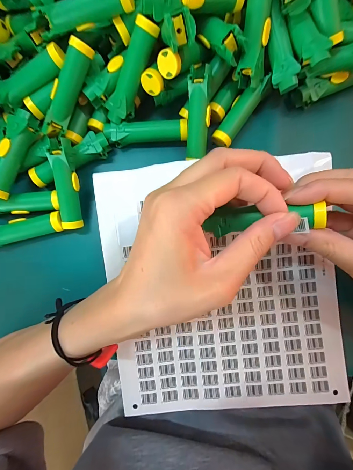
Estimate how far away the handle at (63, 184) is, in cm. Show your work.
Opposite edges: (61, 138), (80, 228)
Real size ≈ 8.6 cm
Size in pixels = sqrt((80 - 61)^2 + (228 - 138)^2) = 92 px
Focal length ≈ 230 px
Distance from the camera = focal length * real size / size in pixels = 230 * 8.6 / 92 = 21.5 cm
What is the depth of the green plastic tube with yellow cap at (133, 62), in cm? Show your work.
Opposite edges: (150, 20), (114, 123)
Real size ≈ 9.6 cm
Size in pixels = sqrt((150 - 114)^2 + (123 - 20)^2) = 109 px
Distance from the camera = focal length * real size / size in pixels = 230 * 9.6 / 109 = 20.3 cm
